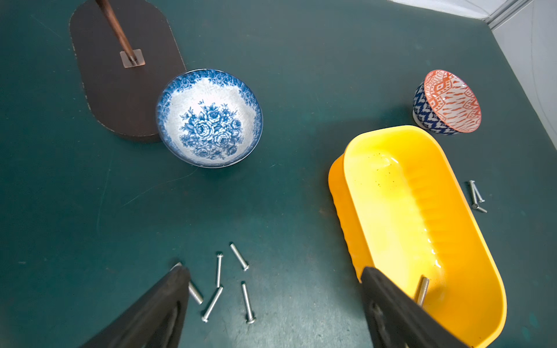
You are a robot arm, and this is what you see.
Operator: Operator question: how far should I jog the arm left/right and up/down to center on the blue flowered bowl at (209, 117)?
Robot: About 3.5 in to the left and 1.0 in up.
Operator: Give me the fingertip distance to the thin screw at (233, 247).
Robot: 6.0 in away.
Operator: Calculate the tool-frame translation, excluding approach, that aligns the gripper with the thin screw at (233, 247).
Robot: The in-plane displacement from the gripper axis to the thin screw at (233, 247) amounts to 2.0 in to the left and 3.8 in down.
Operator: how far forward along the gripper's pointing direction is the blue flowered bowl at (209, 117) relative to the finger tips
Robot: I'd say 7.9 in.
